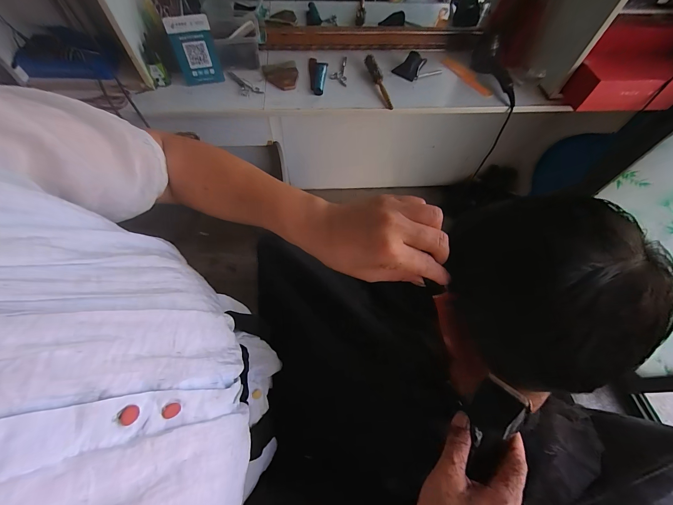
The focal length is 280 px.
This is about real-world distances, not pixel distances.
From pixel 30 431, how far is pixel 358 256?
0.669 feet

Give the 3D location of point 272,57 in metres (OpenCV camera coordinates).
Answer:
(-0.233, -0.706, 1.021)

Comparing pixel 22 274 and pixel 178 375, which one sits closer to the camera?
pixel 22 274

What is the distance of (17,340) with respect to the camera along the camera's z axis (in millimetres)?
134

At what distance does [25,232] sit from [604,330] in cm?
37.7

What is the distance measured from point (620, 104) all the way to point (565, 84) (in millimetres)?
172

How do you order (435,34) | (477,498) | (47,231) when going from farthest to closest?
(435,34), (477,498), (47,231)

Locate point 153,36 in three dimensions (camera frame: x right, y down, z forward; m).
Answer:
(-0.540, -0.637, 0.832)

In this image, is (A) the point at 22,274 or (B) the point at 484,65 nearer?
(A) the point at 22,274

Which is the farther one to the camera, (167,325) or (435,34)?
(435,34)

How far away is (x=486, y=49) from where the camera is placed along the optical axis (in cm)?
94.8

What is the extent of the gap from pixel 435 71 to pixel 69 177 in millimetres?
1147

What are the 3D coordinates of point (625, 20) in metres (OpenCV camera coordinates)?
(0.866, -0.695, 0.850)

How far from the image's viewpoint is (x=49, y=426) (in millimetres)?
136

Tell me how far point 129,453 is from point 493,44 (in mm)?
1280

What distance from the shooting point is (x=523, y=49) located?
37.17 inches

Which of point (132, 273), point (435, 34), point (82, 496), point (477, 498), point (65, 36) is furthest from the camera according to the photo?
point (435, 34)

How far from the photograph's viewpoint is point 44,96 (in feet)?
0.71

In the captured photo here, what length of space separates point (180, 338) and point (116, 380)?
46 mm

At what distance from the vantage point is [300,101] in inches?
34.81

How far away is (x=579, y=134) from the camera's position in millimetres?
1159

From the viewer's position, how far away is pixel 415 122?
0.94m

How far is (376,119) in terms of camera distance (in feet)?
3.04
